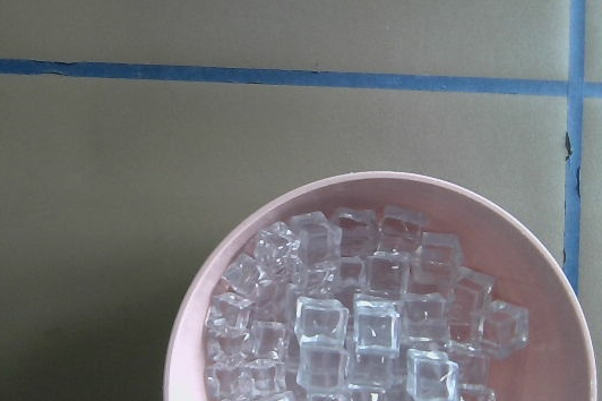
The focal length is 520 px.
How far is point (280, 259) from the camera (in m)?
0.291
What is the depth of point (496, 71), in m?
0.349
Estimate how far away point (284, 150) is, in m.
0.347
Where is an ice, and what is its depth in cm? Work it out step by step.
Position in the image: (505, 321)
Edges: (504, 301), (504, 357)
Apparent span = 357 - 301 = 56 px
Physical span ≈ 3.0 cm
Depth = focal length × physical span / apparent span = 520 × 3.0 / 56 = 27.9 cm
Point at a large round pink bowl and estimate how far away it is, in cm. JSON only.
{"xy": [545, 384], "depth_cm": 27.0}
